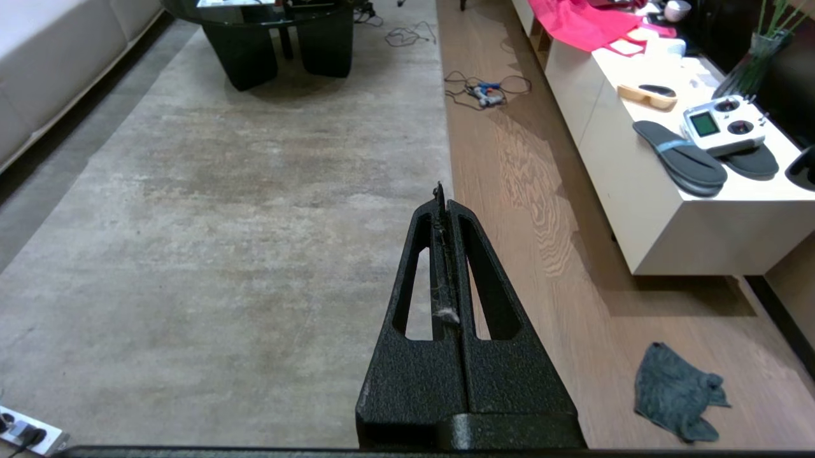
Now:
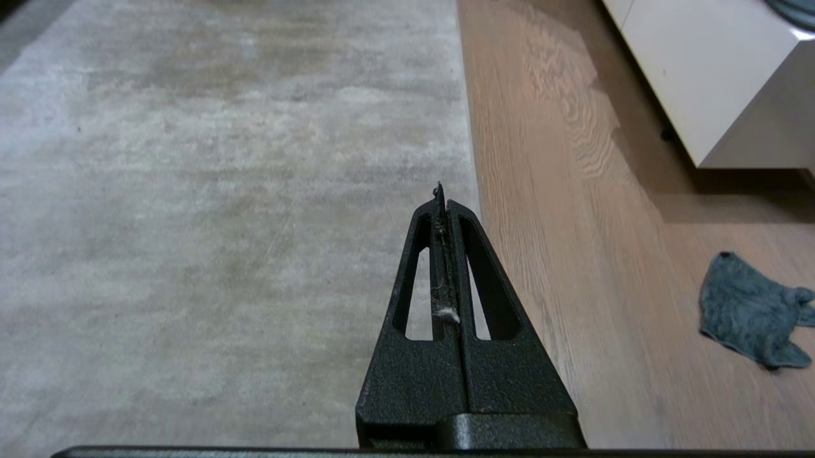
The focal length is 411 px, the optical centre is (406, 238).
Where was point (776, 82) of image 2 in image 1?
[675, 223]
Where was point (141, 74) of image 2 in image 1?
[186, 181]
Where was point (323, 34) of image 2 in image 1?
[335, 144]
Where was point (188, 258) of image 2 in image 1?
[231, 348]
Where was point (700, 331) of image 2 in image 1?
[634, 410]
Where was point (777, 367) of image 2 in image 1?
[692, 441]
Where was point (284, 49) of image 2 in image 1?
[304, 158]
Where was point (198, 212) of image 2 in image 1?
[237, 307]
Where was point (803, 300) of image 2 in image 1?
[713, 384]
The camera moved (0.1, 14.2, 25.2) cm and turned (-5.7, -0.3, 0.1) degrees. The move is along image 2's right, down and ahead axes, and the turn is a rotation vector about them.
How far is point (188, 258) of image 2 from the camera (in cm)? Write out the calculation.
In image 1: (231, 348)
Lens distortion: small
Without the rotation = (231, 348) rotated by (5.7, 0.3, -0.1) degrees = (237, 305)
Disparity in x = 237 - 188 = 49 px
Pixels from centre = 237 - 406 = -169 px
Depth = (focal length * move right - pixels from centre * move ahead) / disparity = (411 * 0.1 - (-169) * 25.2) / 49 = (41.1 - (-4258.8)) / 49 = 4299.9 / 49 = 87.8 cm
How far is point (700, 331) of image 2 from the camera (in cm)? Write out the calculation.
In image 1: (634, 410)
Lens distortion: small
Without the rotation = (634, 410) rotated by (5.7, 0.3, -0.1) degrees = (629, 364)
Disparity in x = 629 - 700 = -71 px
Pixels from centre = 629 - 406 = 223 px
Depth = (focal length * move right - pixels from centre * move ahead) / disparity = (411 * 0.1 - 223 * 25.2) / (-71) = (41.1 - 5619.6) / (-71) = -5578.5 / (-71) = 78.6 cm
